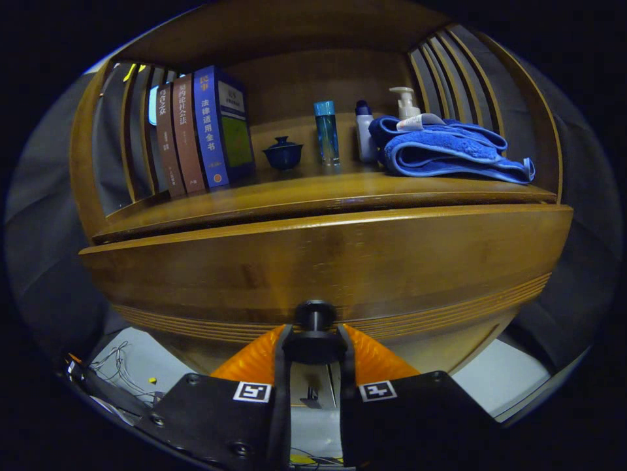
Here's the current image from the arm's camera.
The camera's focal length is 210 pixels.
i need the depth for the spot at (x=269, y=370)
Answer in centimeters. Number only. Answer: 7.9
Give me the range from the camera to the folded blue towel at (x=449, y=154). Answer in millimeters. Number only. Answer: 166
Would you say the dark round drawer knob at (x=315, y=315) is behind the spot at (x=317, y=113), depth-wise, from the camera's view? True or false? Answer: False
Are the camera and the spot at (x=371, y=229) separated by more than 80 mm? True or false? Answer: True
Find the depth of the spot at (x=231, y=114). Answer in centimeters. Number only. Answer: 32.6
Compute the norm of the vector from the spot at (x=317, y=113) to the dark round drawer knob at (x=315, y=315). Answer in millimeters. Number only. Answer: 361
